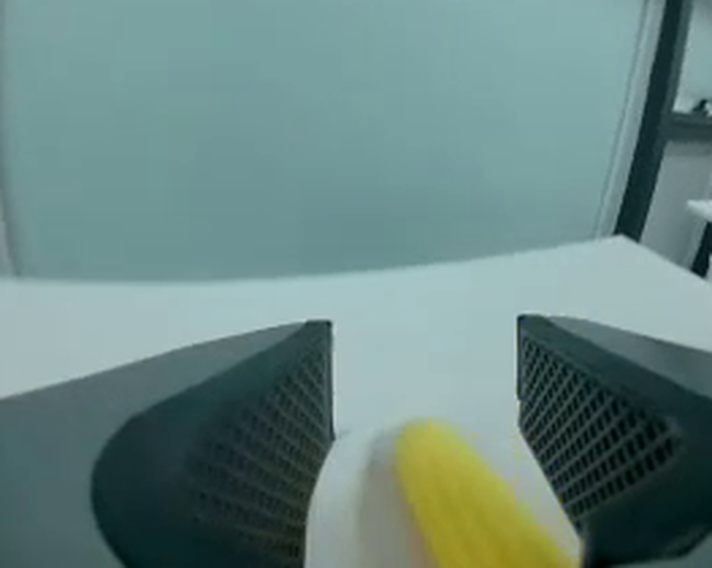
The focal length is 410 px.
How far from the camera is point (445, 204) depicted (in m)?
0.87

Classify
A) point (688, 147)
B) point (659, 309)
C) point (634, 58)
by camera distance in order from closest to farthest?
point (659, 309) < point (634, 58) < point (688, 147)

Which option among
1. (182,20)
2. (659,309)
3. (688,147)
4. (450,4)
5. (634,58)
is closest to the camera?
(659,309)

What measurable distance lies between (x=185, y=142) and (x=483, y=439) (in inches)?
23.54

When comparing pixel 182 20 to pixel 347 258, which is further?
pixel 347 258

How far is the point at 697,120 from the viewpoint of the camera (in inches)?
39.89

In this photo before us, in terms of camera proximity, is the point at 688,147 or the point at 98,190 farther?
the point at 688,147

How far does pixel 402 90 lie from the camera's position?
0.69 meters

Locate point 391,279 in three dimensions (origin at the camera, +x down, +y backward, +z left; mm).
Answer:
(-3, -422, -35)

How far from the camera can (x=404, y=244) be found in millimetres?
893

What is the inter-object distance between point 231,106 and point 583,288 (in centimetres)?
57.9

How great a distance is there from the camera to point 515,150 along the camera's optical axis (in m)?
0.86

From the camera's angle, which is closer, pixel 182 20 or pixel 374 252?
pixel 182 20

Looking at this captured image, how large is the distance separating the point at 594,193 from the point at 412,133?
67.6cm

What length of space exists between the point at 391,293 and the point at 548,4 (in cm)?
77.1

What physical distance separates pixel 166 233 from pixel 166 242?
0.02 m

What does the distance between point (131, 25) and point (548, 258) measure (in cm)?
67.5

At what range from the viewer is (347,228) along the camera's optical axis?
82.3 centimetres

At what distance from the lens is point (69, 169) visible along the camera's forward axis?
58.8cm

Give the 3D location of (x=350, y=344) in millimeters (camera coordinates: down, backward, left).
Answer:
(49, -347, 5)

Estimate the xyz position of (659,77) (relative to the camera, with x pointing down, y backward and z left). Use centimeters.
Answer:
(-52.6, -84.3, -85.3)

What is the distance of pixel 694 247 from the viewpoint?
158.6cm

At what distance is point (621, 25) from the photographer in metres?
0.78
